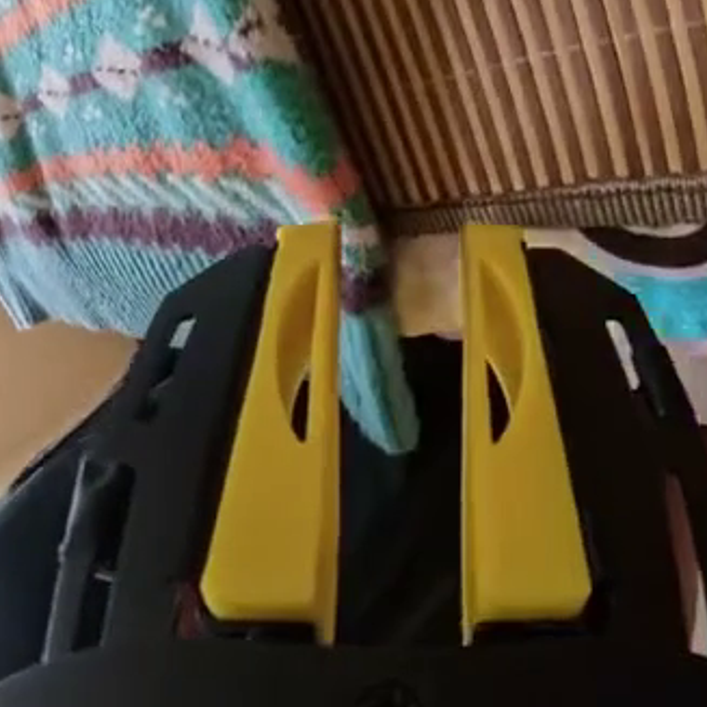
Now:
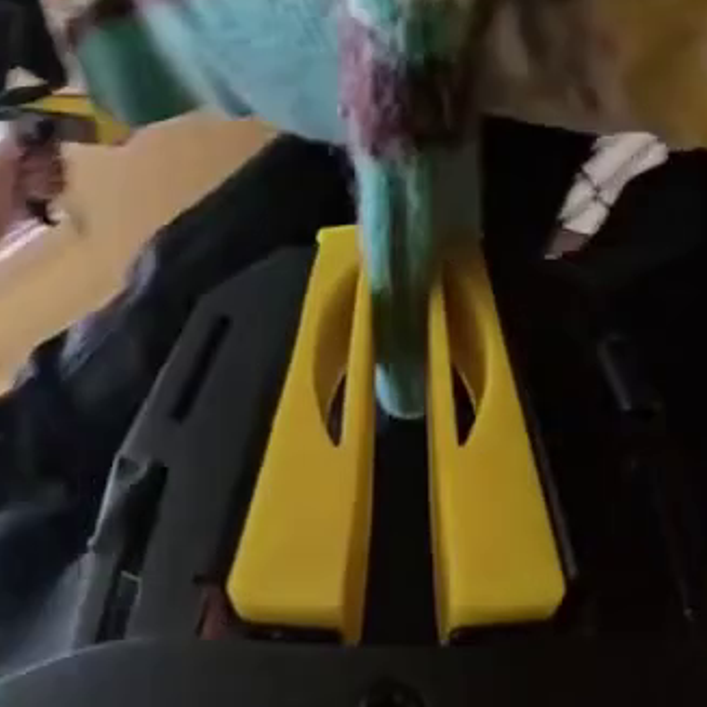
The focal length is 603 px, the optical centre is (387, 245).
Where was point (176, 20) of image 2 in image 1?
[56, 255]
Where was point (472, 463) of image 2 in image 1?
moved
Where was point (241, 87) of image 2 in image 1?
[107, 310]
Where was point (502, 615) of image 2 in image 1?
on the gripper
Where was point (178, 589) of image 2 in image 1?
on the gripper
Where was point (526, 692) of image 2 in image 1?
on the gripper
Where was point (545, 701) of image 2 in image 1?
on the gripper
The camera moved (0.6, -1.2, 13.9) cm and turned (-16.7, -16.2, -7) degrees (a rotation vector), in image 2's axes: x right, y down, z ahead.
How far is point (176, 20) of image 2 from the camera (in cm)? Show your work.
Match in image 1: (56, 255)
Lens distortion: too large to triangulate
Estimated depth ≈ 38.7 cm
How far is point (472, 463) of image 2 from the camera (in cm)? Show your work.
Match in image 1: it moved, so can't triangulate
Estimated depth ≈ 7.3 cm
